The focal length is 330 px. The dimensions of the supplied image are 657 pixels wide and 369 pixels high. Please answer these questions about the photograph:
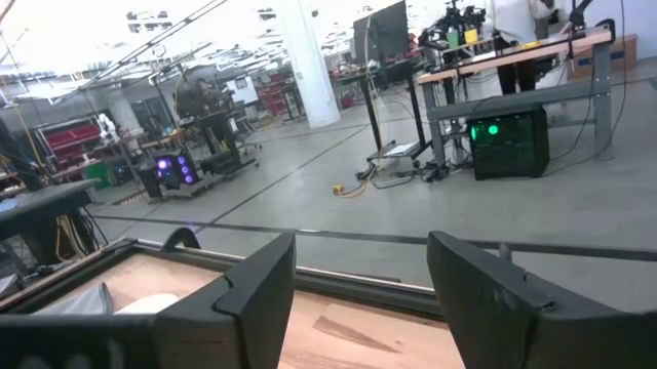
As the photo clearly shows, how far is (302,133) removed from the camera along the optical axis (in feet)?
17.713

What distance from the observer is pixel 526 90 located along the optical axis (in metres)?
2.561

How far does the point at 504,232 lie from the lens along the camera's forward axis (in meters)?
1.881

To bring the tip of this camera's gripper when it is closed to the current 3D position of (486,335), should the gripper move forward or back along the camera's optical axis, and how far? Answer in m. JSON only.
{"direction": "back", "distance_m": 0.036}

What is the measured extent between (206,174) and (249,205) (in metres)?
1.265

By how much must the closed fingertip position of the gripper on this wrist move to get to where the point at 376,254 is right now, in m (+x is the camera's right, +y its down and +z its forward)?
(0.271, 0.399, 1.904)

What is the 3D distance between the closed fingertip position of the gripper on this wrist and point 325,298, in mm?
316

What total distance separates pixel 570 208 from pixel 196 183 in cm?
387.6

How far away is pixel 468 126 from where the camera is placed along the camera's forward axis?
256.0cm

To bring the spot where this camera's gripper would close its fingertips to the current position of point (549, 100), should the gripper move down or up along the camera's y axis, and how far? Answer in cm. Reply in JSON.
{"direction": "up", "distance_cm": 62.0}

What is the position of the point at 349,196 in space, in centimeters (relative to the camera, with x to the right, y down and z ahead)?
(17.8, 9.5, 298.0)

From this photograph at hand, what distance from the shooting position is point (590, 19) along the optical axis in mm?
2498

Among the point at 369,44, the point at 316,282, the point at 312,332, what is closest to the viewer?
the point at 312,332

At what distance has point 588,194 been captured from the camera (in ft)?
6.571

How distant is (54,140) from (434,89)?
16.240 ft

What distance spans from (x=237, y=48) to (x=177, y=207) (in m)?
2.795

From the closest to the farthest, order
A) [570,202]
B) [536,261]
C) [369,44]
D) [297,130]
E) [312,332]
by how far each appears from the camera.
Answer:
[312,332] < [536,261] < [570,202] < [369,44] < [297,130]

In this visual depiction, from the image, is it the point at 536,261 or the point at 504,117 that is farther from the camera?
the point at 504,117

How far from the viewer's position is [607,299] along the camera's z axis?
1282 millimetres

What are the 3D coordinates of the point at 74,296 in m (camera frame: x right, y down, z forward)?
(-0.428, 0.187, 0.552)

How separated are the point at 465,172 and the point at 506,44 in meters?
1.018

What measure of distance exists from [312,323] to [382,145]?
3.461 meters

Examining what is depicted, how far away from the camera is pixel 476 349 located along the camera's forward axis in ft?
0.254

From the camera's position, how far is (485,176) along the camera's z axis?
263.7cm

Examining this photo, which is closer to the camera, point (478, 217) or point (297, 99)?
point (478, 217)

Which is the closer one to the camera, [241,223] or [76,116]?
[241,223]

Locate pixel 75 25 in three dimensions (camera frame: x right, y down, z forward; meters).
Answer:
(-3.583, -2.266, 4.641)
